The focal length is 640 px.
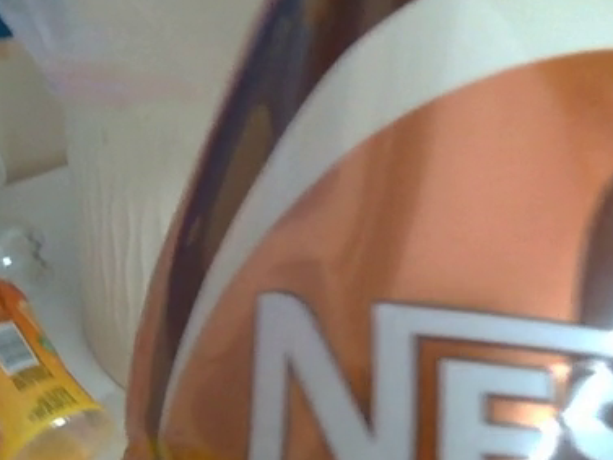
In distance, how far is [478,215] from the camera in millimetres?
59

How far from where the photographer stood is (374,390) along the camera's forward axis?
58 millimetres

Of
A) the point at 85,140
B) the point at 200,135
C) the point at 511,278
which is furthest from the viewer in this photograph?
the point at 85,140

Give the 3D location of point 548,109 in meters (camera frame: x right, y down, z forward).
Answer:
(0.023, -0.012, 0.061)

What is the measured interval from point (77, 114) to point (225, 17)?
0.116m

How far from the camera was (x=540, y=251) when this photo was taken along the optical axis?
0.191ft

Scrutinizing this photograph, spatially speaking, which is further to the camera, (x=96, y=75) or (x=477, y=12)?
(x=96, y=75)

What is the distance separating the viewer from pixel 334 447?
0.059 meters

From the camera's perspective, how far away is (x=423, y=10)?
0.210 ft

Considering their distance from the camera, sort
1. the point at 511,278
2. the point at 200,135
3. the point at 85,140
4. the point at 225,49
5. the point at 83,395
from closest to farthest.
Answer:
the point at 511,278
the point at 225,49
the point at 200,135
the point at 85,140
the point at 83,395

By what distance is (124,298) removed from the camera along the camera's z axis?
0.379 meters

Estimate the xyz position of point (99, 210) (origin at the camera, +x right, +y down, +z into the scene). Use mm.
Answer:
(-109, -10, 351)

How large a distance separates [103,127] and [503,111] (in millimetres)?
276

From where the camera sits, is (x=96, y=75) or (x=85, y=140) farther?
(x=85, y=140)

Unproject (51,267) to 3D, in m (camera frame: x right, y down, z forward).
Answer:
(-0.196, 0.030, 0.511)

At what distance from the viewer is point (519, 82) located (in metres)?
0.061

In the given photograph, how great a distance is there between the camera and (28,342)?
386 millimetres

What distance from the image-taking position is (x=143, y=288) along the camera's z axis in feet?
1.182

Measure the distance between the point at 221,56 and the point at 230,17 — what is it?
0.016 meters

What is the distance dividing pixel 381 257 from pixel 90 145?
0.969ft

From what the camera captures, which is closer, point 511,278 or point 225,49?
point 511,278

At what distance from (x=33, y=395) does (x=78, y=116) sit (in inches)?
6.08
